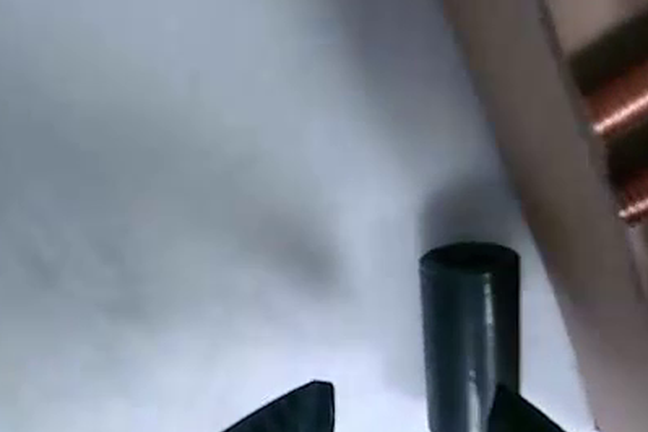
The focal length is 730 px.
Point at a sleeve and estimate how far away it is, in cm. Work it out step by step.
Pixel: (471, 343)
Endpoints: (423, 344), (518, 344)
Apparent size = 518 - 423 = 95 px
Actual size ≈ 1.8 cm
Distance from the camera = focal length · actual size / apparent size = 730 · 1.8 / 95 = 13.8 cm
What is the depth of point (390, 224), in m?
0.137
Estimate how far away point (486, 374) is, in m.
0.133
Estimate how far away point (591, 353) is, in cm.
13.8
